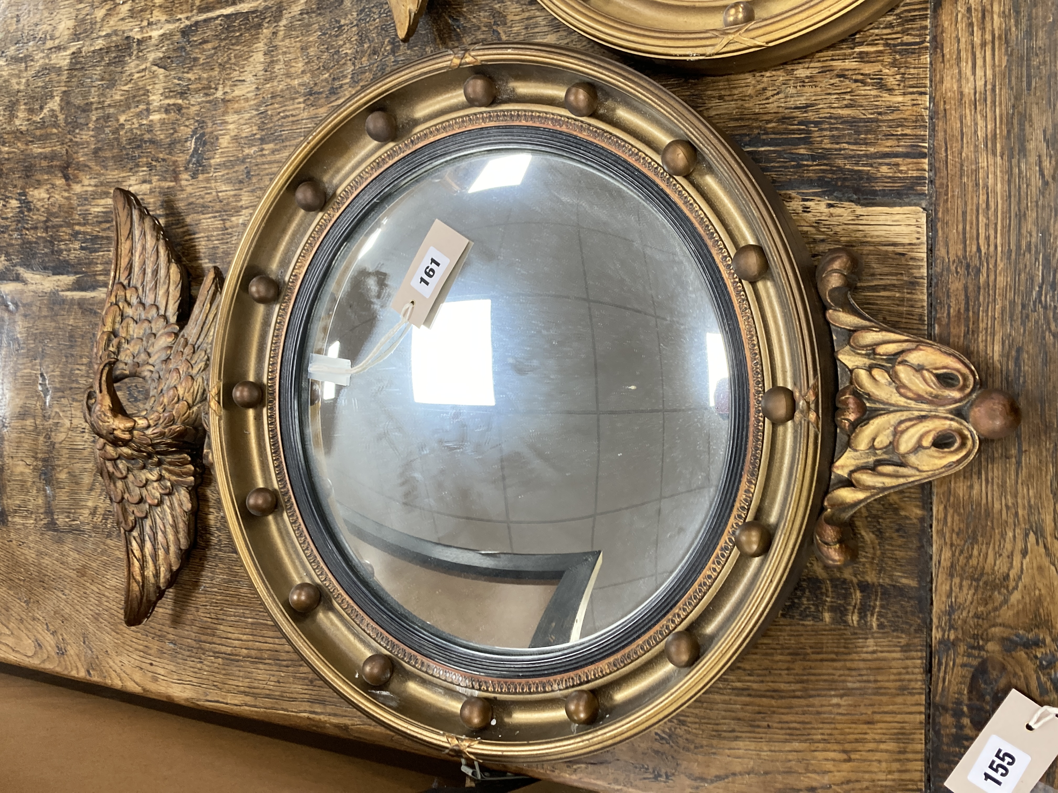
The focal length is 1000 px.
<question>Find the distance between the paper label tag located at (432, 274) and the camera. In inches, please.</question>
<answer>Somewhere near 25.9 in.</answer>
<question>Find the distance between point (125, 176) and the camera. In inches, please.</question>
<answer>Somewhere near 34.6 in.</answer>
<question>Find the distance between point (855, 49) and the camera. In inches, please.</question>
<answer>Somewhere near 23.9 in.</answer>
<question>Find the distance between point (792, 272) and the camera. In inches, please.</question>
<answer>Somewhere near 22.3 in.</answer>
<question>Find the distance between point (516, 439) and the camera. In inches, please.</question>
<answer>Somewhere near 24.9 in.</answer>
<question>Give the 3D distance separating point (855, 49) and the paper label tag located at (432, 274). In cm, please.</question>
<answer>About 29.8 cm.</answer>
